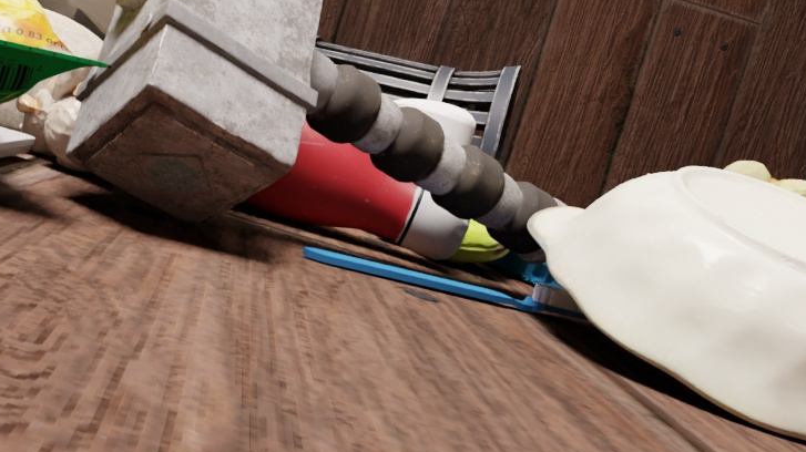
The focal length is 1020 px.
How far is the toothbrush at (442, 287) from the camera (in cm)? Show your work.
Edge pixels: (302, 251), (581, 318)
True size across the line of sight ~ 14.4 cm
Size in the image = sqrt((581 - 302)**2 + (318 - 251)**2) = 287 px
Distance = focal length * true size / size in the image = 1020 * 14.4 / 287 = 51.2 cm
